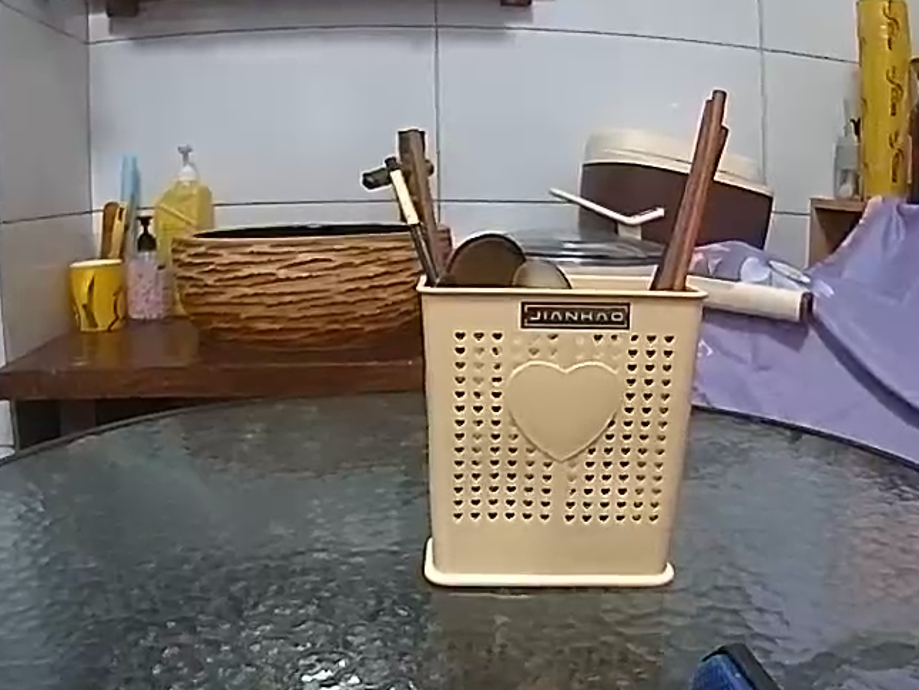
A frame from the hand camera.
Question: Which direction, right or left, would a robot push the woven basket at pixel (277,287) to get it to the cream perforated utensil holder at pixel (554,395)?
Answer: Right.

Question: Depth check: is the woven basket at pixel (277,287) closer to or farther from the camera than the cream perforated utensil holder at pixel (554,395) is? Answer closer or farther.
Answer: Farther.

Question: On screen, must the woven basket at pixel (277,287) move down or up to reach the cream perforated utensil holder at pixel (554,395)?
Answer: Down.

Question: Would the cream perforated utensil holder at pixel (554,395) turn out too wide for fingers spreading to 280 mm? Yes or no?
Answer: No.

